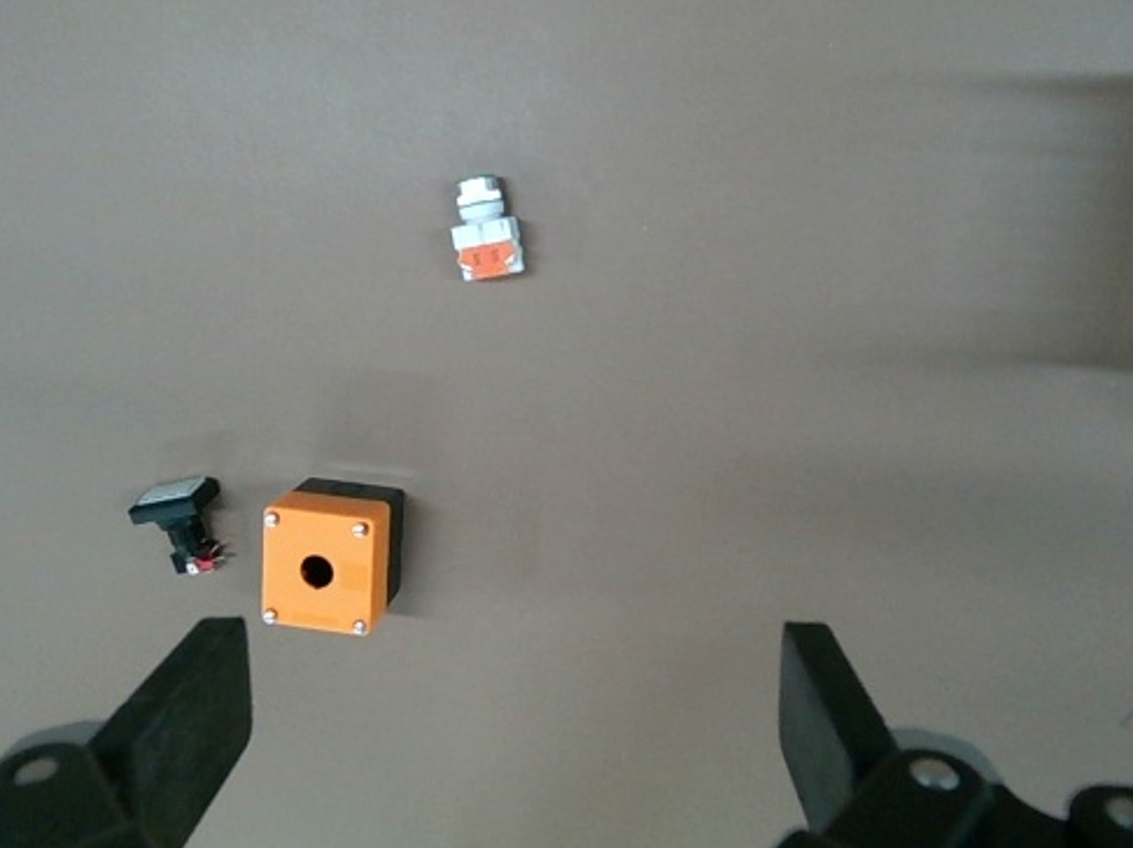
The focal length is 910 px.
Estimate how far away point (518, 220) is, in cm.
57.8
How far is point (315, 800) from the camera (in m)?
0.66
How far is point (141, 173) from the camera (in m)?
0.60
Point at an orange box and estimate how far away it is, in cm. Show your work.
Location: (334, 532)
Edges: (327, 630), (335, 484)
Apparent span = √((335 − 327)² + (630 − 484)²) = 146 px
True span ≈ 9.3 cm
Distance = focal length × true span ÷ apparent span = 910 × 9.3 ÷ 146 = 58.0 cm
